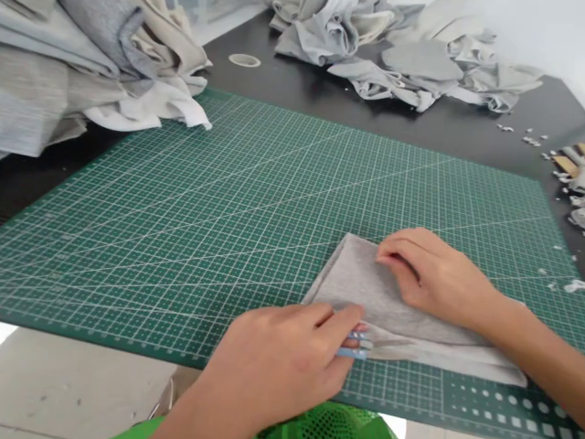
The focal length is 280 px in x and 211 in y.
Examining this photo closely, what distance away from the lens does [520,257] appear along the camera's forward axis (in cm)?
34.6

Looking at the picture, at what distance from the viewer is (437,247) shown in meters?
0.251

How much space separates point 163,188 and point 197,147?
9.5 centimetres

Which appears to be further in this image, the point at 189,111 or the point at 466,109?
the point at 466,109

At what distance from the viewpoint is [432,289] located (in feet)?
0.773

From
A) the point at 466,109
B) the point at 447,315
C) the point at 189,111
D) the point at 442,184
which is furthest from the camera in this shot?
the point at 466,109

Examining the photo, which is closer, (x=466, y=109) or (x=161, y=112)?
(x=161, y=112)

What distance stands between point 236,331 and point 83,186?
9.81 inches

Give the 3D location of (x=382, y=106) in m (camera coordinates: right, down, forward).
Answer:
(0.182, -0.301, 0.546)

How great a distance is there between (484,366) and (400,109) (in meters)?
0.564

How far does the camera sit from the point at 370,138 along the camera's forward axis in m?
0.444

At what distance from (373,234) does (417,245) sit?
7.5 centimetres

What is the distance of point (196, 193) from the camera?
1.043 feet

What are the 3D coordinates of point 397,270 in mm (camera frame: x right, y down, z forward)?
(103, 66, 270)

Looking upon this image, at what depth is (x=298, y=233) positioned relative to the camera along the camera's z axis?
307 mm

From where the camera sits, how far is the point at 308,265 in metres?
0.285

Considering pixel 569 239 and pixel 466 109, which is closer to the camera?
pixel 569 239

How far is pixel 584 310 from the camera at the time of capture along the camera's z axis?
31.5 cm

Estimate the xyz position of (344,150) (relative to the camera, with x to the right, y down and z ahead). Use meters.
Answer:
(0.079, -0.137, 0.413)

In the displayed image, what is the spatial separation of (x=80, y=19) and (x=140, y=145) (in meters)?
0.167

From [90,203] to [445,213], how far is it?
416mm

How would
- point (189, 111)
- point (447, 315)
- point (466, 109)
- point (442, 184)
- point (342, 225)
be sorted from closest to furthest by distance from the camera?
point (447, 315) → point (342, 225) → point (189, 111) → point (442, 184) → point (466, 109)

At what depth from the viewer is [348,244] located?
11.47 inches
